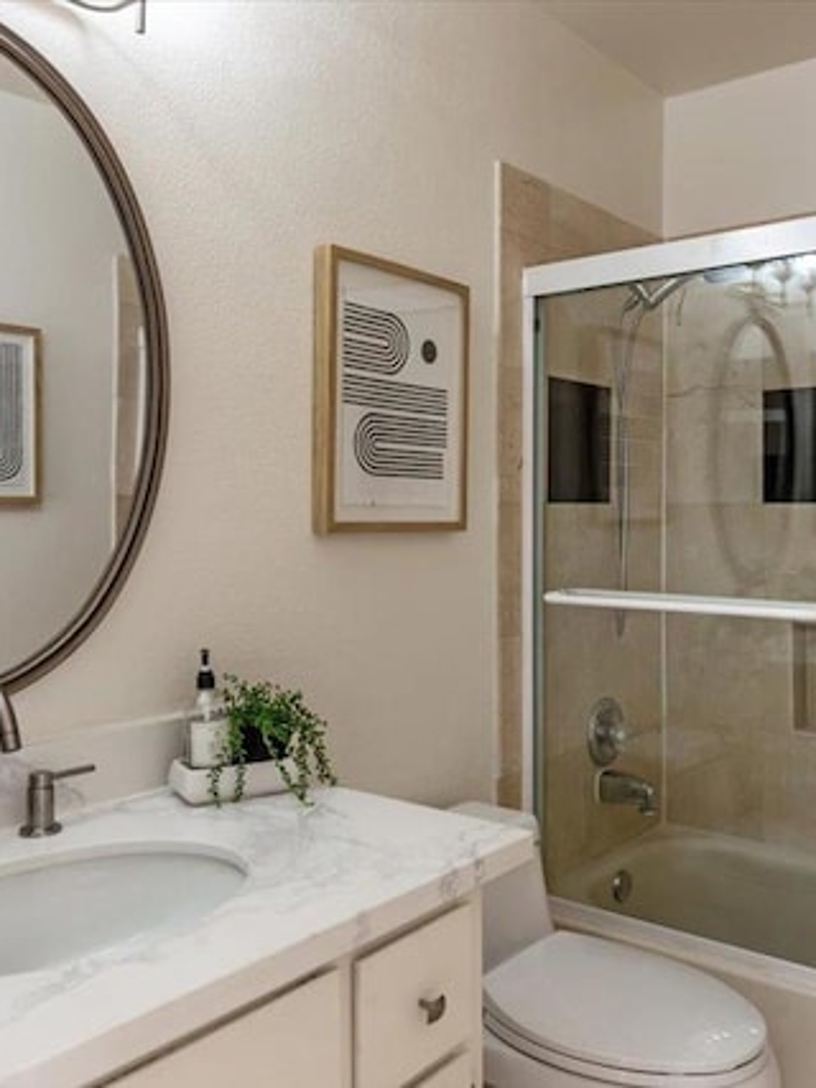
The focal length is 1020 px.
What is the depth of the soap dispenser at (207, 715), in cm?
150.0
